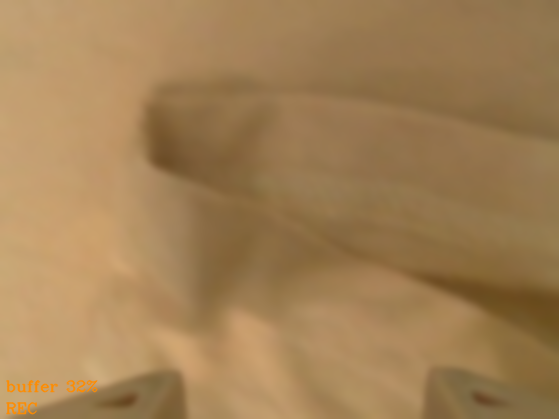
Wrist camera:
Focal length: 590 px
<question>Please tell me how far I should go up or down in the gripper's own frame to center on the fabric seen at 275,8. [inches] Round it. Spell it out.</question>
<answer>Up by two inches</answer>
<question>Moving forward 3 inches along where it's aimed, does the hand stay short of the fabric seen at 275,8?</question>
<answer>No</answer>
